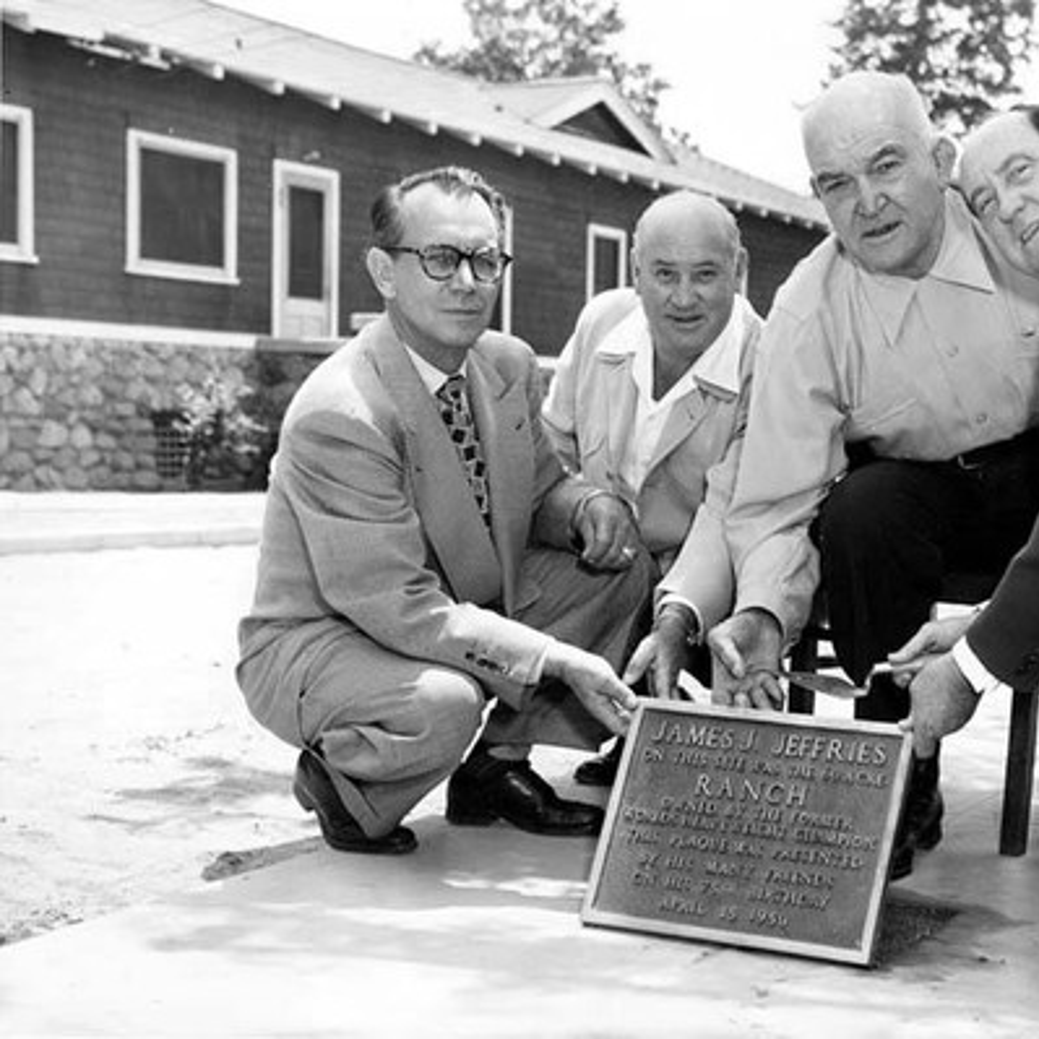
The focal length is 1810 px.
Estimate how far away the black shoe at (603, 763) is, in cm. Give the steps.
Opposite edges: (573, 778), (624, 743)
Physical size parallel to the image plane ≈ 17.8 cm
Size in pixels = √((624 - 573)² + (778 - 743)²) = 62 px
Distance from the camera = focal length · physical size / size in pixels = 1810 · 17.8 / 62 = 519.6 cm
